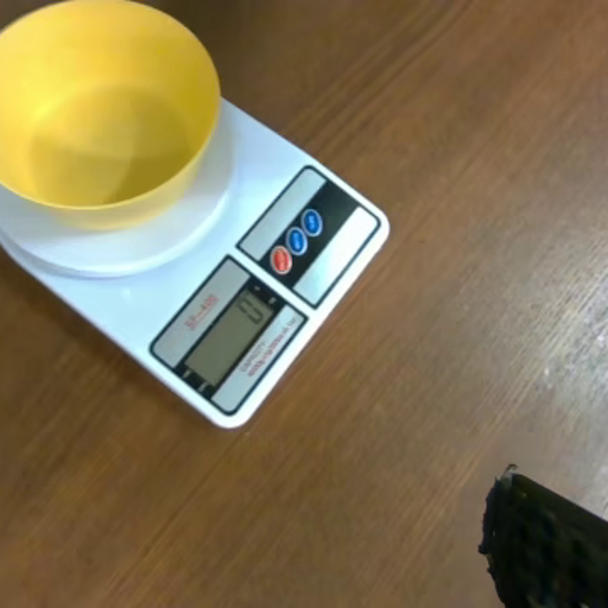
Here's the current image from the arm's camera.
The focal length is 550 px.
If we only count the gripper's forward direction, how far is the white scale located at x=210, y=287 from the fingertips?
197 millimetres ahead.
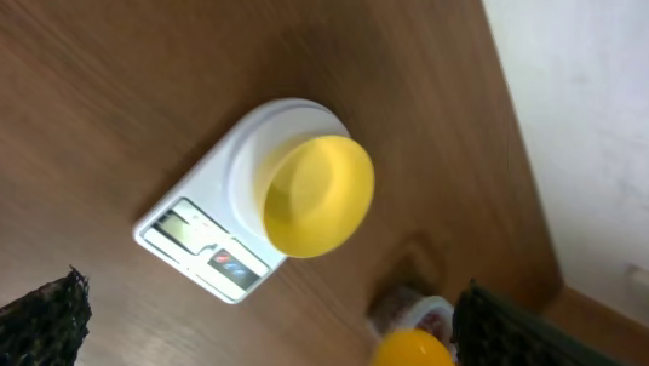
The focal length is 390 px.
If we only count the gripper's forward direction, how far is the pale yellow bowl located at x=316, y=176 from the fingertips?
284 millimetres ahead.
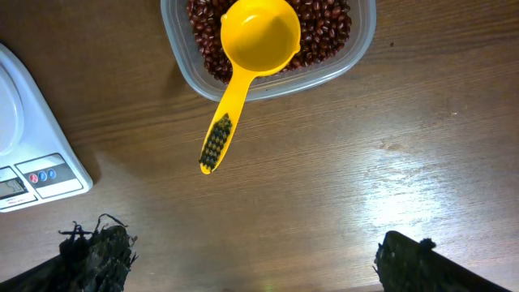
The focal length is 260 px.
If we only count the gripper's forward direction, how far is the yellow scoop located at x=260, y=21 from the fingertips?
169 millimetres ahead.
